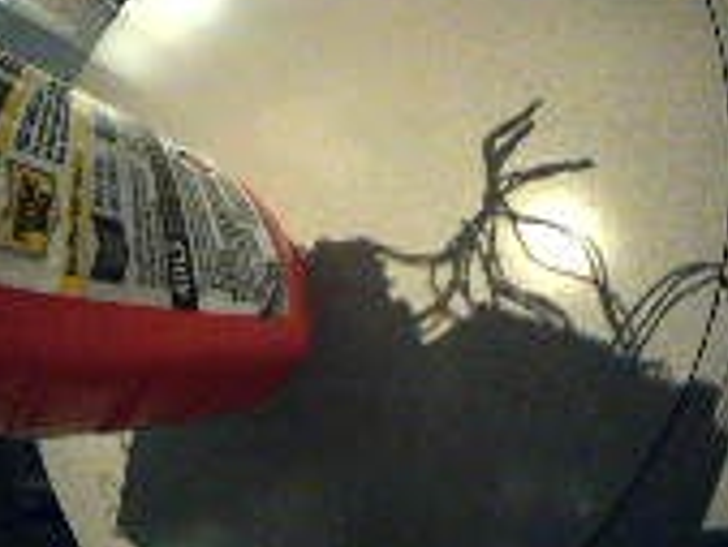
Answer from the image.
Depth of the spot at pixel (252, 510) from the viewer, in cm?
11.9 cm
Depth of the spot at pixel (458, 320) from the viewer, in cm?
10.7 cm
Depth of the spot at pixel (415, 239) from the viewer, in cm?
11.9 cm
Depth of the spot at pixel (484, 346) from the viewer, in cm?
10.2 cm
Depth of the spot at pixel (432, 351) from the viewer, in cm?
10.8 cm
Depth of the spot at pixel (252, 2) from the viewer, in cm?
21.6 cm
